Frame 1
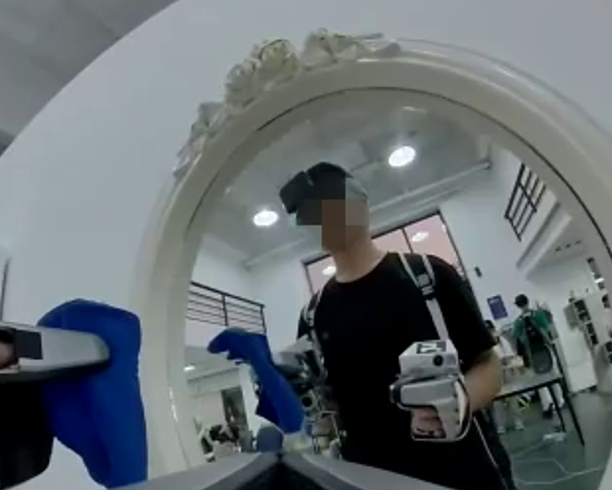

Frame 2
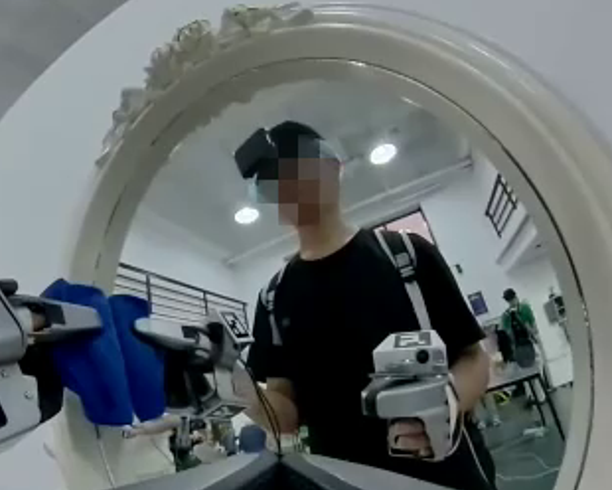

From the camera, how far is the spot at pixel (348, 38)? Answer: 245 mm
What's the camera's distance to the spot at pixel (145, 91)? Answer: 323 mm
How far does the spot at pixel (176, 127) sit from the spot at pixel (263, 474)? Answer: 382 mm
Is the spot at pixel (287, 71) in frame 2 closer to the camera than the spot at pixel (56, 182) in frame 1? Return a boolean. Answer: true
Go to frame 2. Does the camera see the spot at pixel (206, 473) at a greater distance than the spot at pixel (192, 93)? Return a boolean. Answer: false
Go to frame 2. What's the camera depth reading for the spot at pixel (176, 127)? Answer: 351 mm
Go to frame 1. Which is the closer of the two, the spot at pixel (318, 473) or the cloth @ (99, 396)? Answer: the spot at pixel (318, 473)
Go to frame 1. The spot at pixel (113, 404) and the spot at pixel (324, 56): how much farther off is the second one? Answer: 156 mm
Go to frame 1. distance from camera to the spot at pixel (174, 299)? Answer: 359 mm
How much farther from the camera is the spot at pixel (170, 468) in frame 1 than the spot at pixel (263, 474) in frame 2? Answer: 178 mm
